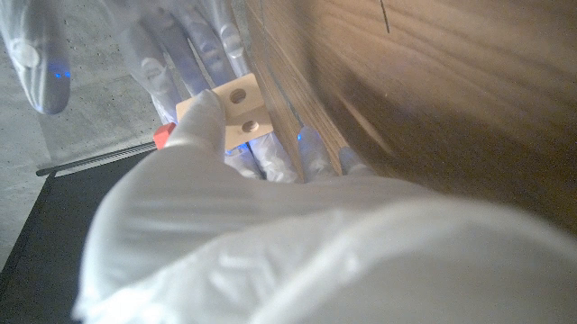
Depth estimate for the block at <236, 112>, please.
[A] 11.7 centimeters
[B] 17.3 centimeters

A

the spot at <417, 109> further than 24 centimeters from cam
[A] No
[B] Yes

A

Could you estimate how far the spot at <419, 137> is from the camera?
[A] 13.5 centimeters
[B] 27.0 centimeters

A

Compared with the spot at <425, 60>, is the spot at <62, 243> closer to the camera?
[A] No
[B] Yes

A

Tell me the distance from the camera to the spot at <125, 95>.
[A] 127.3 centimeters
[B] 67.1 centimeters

B

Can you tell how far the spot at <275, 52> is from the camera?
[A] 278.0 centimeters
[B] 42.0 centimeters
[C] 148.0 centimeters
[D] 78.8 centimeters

B

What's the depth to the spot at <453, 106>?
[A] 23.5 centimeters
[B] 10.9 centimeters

B

